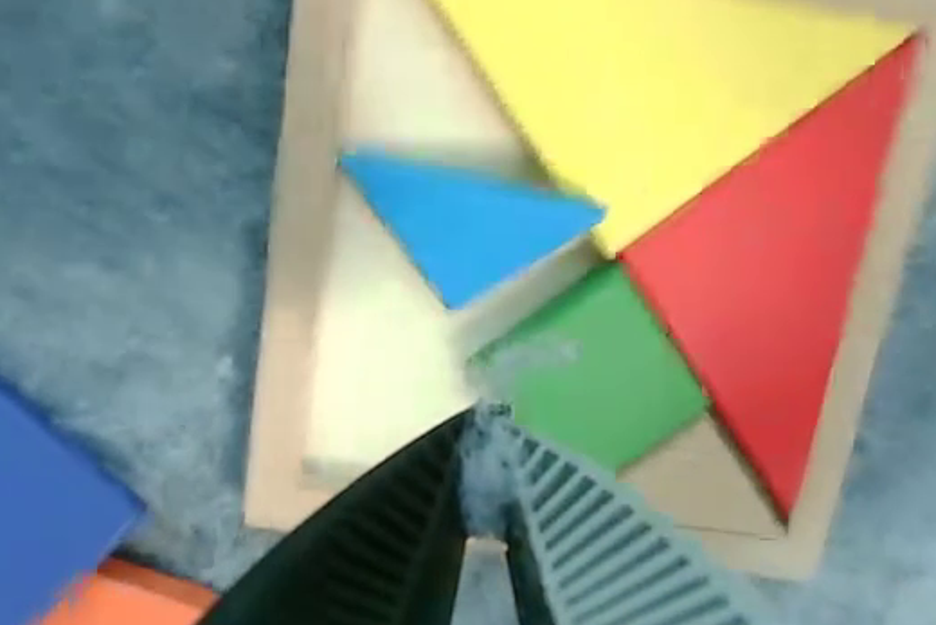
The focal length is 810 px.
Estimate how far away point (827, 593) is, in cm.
18.5
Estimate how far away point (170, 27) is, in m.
0.146
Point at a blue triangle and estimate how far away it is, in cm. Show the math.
Position in the image: (470, 227)
Opposite edges: (443, 301), (476, 172)
Span in the image = sqrt((476 - 443)**2 + (301 - 172)**2) = 133 px
True span ~ 2.4 cm
Depth = focal length * true span / span in the image = 810 * 2.4 / 133 = 14.6 cm
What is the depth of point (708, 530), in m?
0.172
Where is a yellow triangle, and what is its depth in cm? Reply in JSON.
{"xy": [643, 76], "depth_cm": 14.7}
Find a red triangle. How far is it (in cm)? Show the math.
Position in the image: (747, 272)
Opposite edges: (658, 225), (853, 277)
Span in the image = sqrt((853 - 658)**2 + (277 - 225)**2) = 202 px
True span ~ 4.1 cm
Depth = focal length * true span / span in the image = 810 * 4.1 / 202 = 16.4 cm
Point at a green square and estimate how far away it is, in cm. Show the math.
Position in the image: (591, 373)
Opposite edges: (544, 307), (644, 454)
Span in the image = sqrt((644 - 544)**2 + (454 - 307)**2) = 178 px
True span ~ 3.6 cm
Depth = focal length * true span / span in the image = 810 * 3.6 / 178 = 16.4 cm
